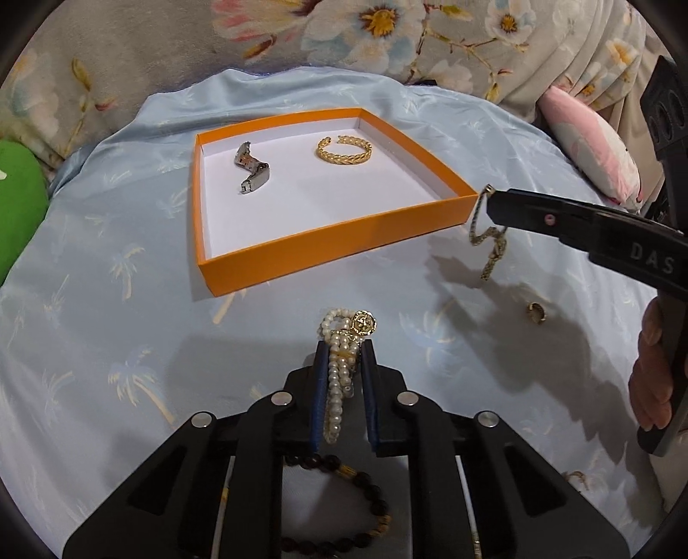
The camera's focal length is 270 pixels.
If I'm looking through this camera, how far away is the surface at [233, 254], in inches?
I'd say 5.0 in.
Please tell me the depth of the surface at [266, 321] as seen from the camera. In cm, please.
Roughly 14.1 cm from the viewpoint.
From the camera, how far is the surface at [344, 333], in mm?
131 mm.
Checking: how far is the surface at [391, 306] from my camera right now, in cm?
I'd estimate 15.4 cm.
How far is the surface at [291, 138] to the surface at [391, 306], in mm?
approx 237 mm
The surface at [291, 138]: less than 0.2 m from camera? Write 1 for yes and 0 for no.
0
